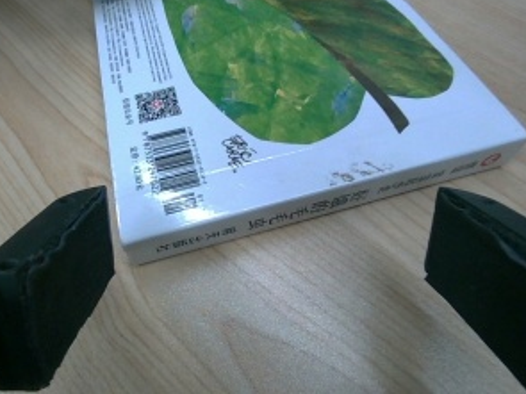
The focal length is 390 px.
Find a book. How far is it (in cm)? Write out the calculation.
Pixel: (296, 104)
Opposite edges: (108, 126), (438, 36)
Size in the image = sqrt((438 - 108)**2 + (126 - 36)**2) = 342 px
Physical size ~ 12.7 cm
Depth = focal length * physical size / size in the image = 390 * 12.7 / 342 = 14.5 cm
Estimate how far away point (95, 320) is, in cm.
11.1
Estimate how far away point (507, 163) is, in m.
0.13
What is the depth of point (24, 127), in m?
0.15
